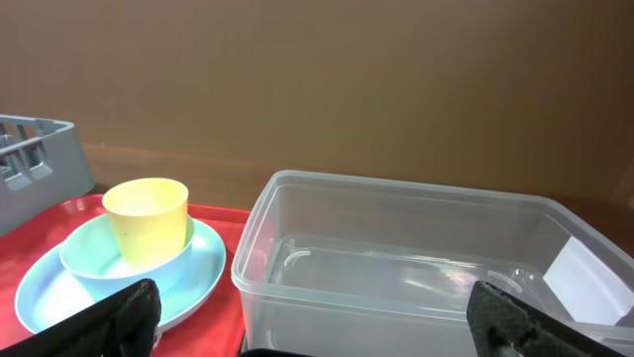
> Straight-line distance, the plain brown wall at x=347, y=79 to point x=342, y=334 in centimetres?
42.0 centimetres
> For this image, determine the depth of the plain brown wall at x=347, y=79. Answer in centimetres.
54.0 centimetres
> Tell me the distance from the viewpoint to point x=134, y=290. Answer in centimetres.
8.5 centimetres
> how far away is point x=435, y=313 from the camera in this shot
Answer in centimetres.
19.8 centimetres
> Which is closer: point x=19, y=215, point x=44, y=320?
point x=44, y=320
